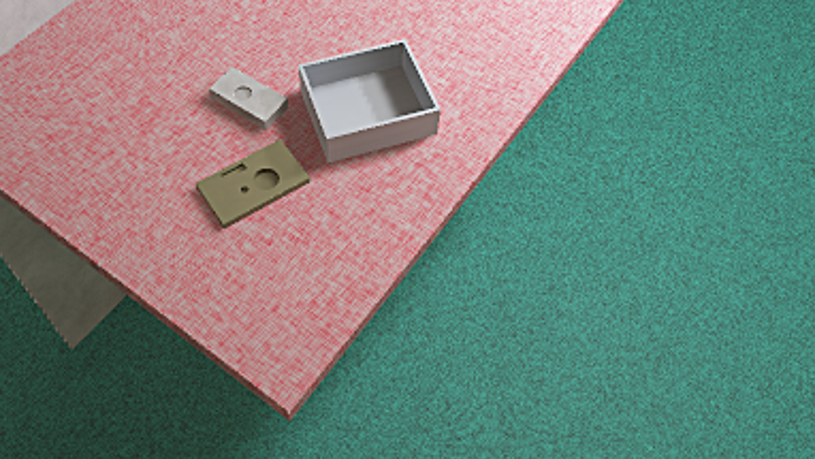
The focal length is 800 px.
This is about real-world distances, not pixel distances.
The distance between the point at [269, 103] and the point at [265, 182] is 12.3 centimetres.
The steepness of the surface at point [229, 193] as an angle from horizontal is 0 deg.
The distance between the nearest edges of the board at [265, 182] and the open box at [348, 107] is 3.7 centimetres.
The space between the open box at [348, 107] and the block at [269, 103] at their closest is 2.5 centimetres.
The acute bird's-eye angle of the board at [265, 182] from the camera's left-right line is 36 deg.
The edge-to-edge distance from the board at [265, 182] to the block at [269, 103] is 3.1 centimetres.
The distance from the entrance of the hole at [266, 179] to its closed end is 1.0 centimetres.
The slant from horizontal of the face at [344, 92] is 1 deg.
